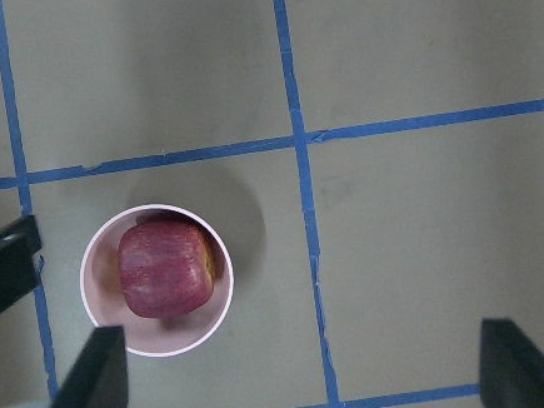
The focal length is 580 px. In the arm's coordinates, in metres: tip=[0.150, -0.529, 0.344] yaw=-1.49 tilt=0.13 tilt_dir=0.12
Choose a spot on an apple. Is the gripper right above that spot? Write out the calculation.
Apple: pixel (166, 265)
Spot straight below the gripper: (277, 205)
Gap right in the picture ≈ -0.085 m
Gap up in the picture ≈ -0.037 m
Picture right, in the arm's axes = (cos(yaw), sin(yaw)) = (cos(-1.49), sin(-1.49)) = (0.081, -0.997)
Picture up, in the arm's axes = (-sin(yaw), cos(yaw)) = (0.997, 0.081)
Move = gap right × picture right + gap up × picture up = -0.085 × (0.081, -0.997) + (-0.037) × (0.997, 0.081) = (-0.044, 0.082) m
Target = tip + move = (0.150, -0.529) + (-0.044, 0.082) = (0.106, -0.447) m
Distance to move = √((-0.044)² + 0.082²) = 0.093 m
Lined up (within 0.02 m)? 0.093 ≥ 0.02, so no
